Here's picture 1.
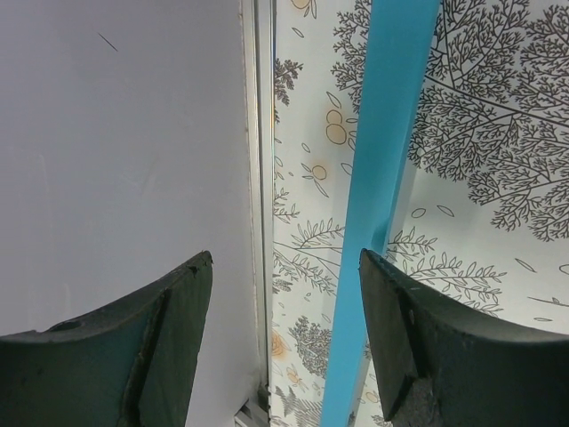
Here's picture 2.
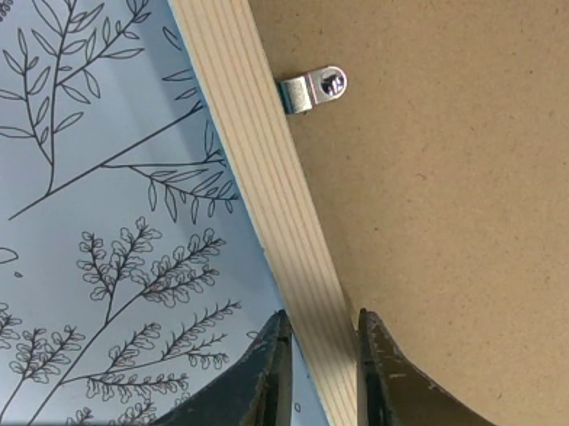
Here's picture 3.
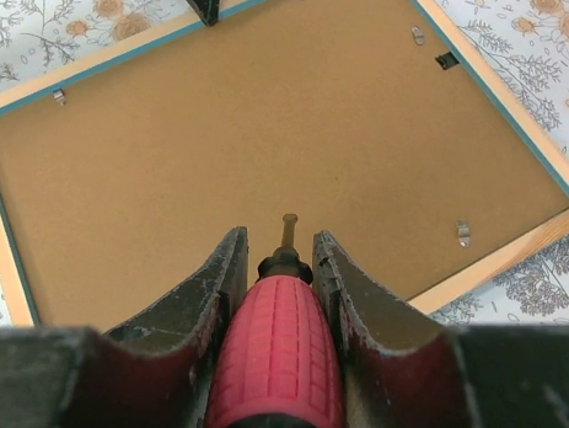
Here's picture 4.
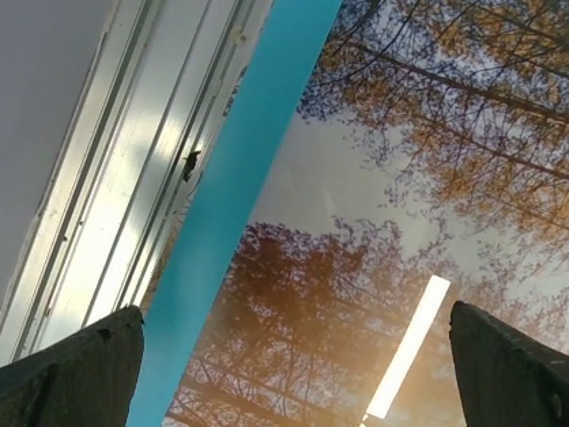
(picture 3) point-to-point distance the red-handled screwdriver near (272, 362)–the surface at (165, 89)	15 inches.
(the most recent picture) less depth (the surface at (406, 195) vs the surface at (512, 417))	The surface at (512, 417).
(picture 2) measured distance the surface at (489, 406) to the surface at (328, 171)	4 inches.
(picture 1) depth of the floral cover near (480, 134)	5 inches.
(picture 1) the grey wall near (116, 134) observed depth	7 inches.
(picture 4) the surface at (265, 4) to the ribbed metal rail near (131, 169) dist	3 inches.
